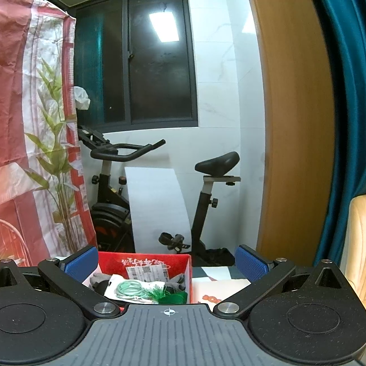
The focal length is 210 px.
1. Taking depth into account, what's the distance between the point at (x=334, y=196) and the point at (x=66, y=224) (m)? Format: JSON
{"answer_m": 1.26}
2. Which sits in front relative to the camera, the point at (x=234, y=101) or the point at (x=334, y=196)? Format: JSON
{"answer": "point at (x=334, y=196)"}
3. Say the depth of the point at (x=99, y=113). (Unit: m) Format: JSON
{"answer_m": 1.56}
4. Which is closer to the camera if you compare the point at (x=66, y=224) and the point at (x=237, y=155)? Format: JSON
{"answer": "point at (x=66, y=224)"}
